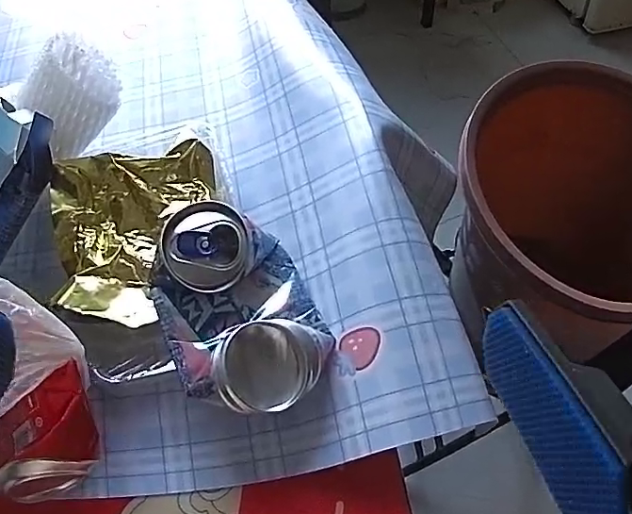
What is the distance between the camera and the spot at column 504, row 294?
Around 0.456m.
nearer the camera? the spot at column 430, row 198 or the spot at column 165, row 489
The spot at column 165, row 489 is closer.
Which one is more in the foreground, the spot at column 370, row 408 or the spot at column 403, row 8?
I'd say the spot at column 370, row 408.
What's the camera depth reading for the spot at column 404, row 130?
I'd say 0.400m.
